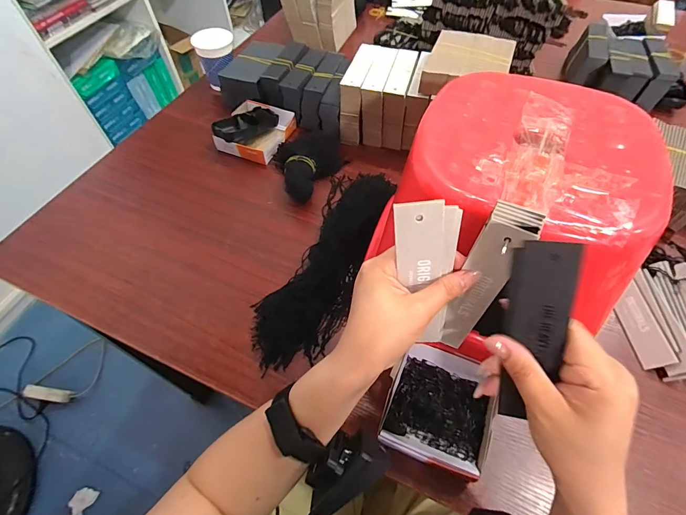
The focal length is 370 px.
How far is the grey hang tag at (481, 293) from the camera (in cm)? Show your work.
Edges: (516, 227), (441, 342)
True size ≈ 10.3 cm
Size in pixels = √((516 − 441)² + (342 − 227)²) = 137 px
Distance from the camera = focal length × true size / size in pixels = 370 × 10.3 / 137 = 27.8 cm
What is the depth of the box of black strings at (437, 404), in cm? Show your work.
Edges: (386, 398), (491, 434)
True size ≈ 11.3 cm
Size in pixels = √((491 − 386)² + (434 − 398)²) = 111 px
Distance from the camera = focal length × true size / size in pixels = 370 × 11.3 / 111 = 37.7 cm
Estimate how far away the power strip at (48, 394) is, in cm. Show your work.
Edges: (22, 390), (73, 398)
True size ≈ 15.2 cm
Size in pixels = √((73 − 22)² + (398 − 390)²) = 52 px
Distance from the camera = focal length × true size / size in pixels = 370 × 15.2 / 52 = 108.2 cm
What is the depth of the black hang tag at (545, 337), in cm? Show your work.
Edges: (550, 240), (518, 418)
True size ≈ 10.9 cm
Size in pixels = √((550 − 518)² + (418 − 240)²) = 181 px
Distance from the camera = focal length × true size / size in pixels = 370 × 10.9 / 181 = 22.3 cm
